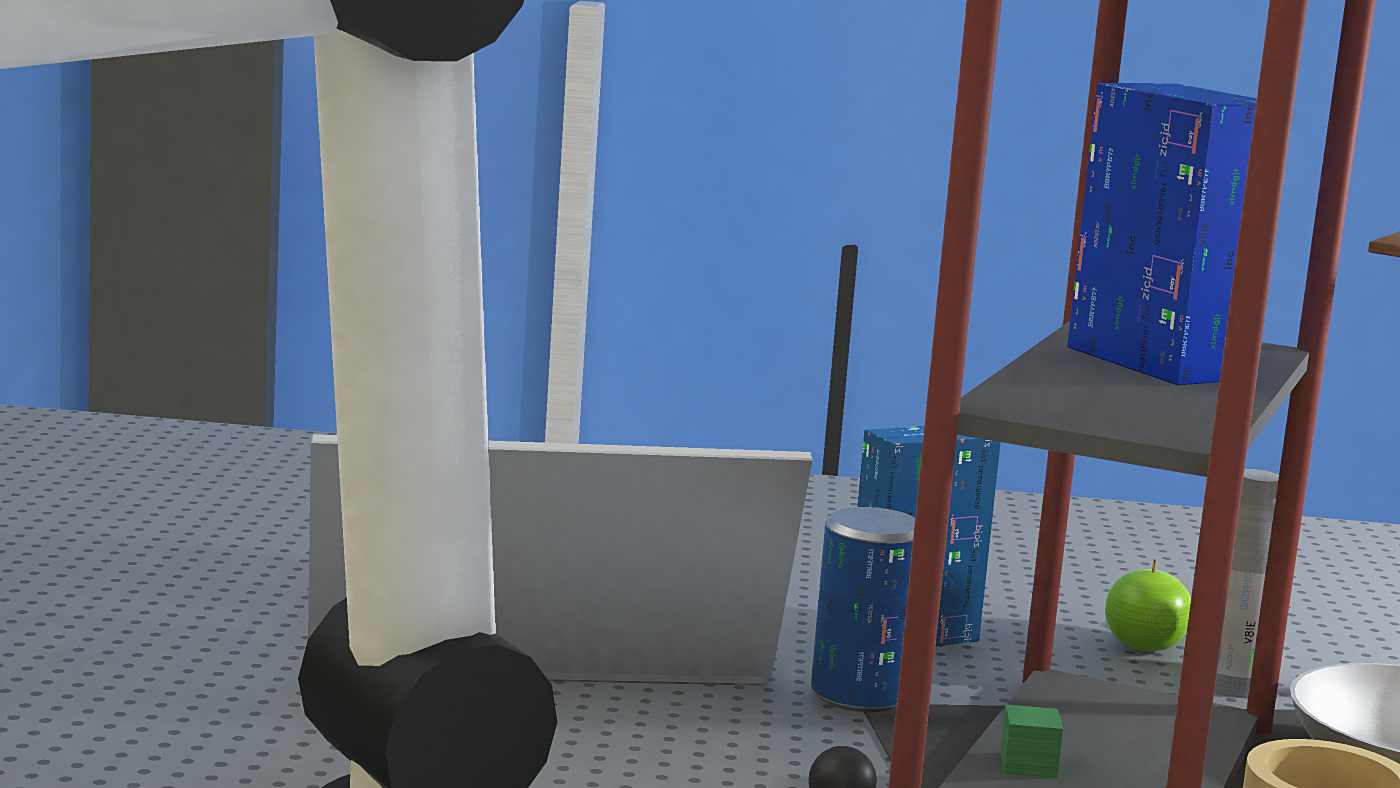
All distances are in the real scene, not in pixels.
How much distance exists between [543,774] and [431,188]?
16.62 inches

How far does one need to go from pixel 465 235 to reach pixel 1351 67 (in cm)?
59.7

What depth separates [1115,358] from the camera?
1328 mm

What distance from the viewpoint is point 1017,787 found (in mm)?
1323

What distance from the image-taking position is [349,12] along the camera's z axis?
1005mm

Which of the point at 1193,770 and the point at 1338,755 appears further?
the point at 1338,755

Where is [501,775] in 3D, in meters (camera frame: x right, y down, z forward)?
(-0.102, 0.195, 1.141)

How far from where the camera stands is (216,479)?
1.858 metres

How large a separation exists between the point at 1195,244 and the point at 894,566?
29.9 centimetres

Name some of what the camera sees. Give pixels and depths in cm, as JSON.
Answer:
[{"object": "laptop", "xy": [619, 556], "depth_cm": 140.9}, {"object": "box", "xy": [1161, 228], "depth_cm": 128.7}]

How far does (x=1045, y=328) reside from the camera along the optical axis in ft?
13.344

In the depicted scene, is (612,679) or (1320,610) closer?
(612,679)

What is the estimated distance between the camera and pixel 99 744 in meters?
1.321

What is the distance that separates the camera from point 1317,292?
54.93 inches

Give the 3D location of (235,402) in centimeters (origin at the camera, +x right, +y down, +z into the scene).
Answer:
(-67.6, 1.2, 324.6)

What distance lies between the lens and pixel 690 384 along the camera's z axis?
3772 millimetres

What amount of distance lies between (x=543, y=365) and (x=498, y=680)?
99.56 inches

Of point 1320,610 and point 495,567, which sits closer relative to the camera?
point 495,567
